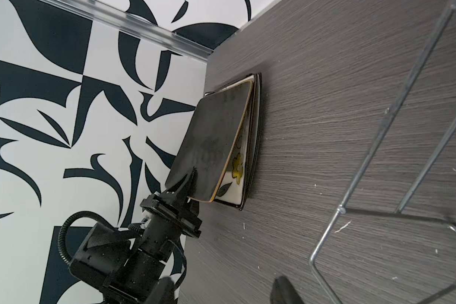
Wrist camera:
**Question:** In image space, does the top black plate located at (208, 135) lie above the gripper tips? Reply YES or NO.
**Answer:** YES.

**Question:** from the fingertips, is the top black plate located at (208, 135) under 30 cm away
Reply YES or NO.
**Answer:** NO.

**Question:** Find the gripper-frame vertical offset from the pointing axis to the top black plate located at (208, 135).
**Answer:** 11.0 cm down.

